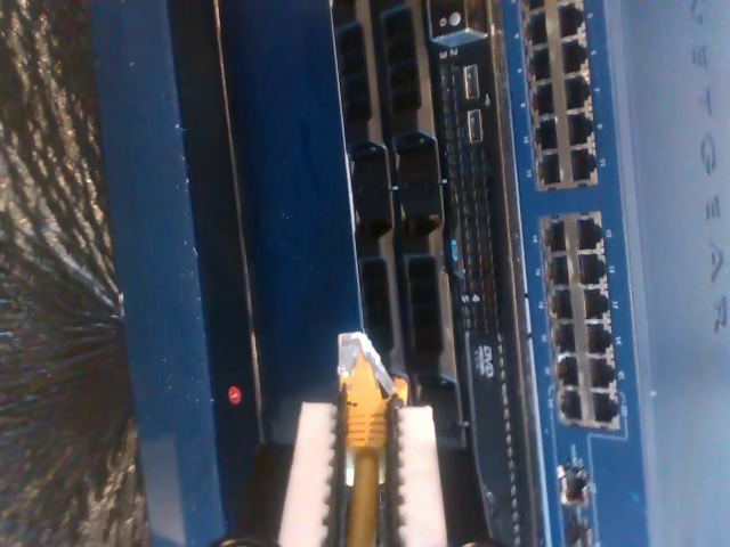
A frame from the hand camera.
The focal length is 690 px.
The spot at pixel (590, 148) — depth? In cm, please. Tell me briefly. The estimated depth of the spot at pixel (590, 148) from the camera is 27.9 centimetres.
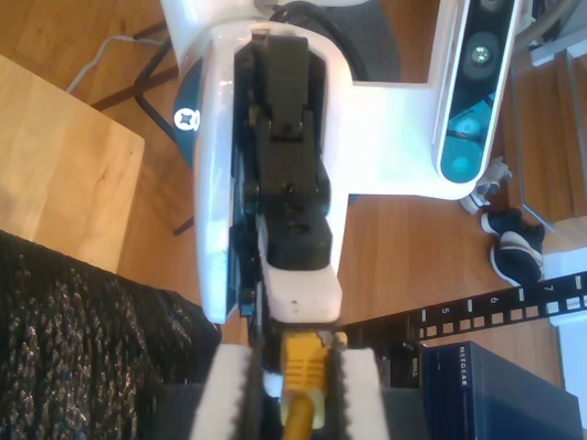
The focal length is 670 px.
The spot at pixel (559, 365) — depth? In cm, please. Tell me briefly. The estimated depth of the spot at pixel (559, 365) from the camera is 360.2 centimetres.
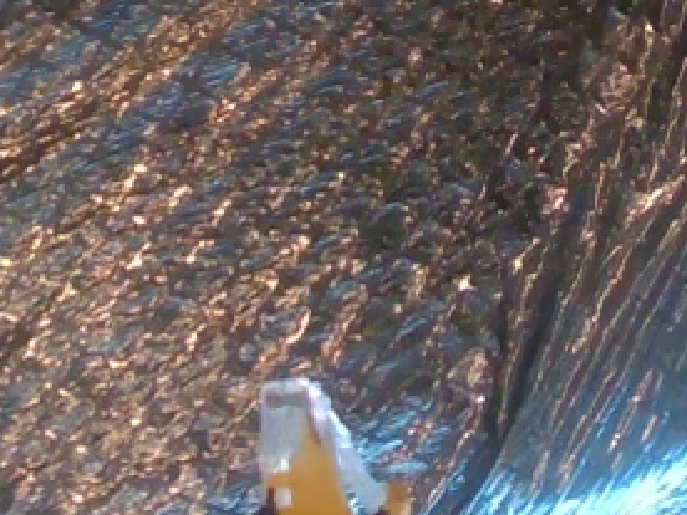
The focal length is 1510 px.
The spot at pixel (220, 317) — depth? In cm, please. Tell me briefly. The estimated depth of the spot at pixel (220, 317) from the camera is 31.0 centimetres.
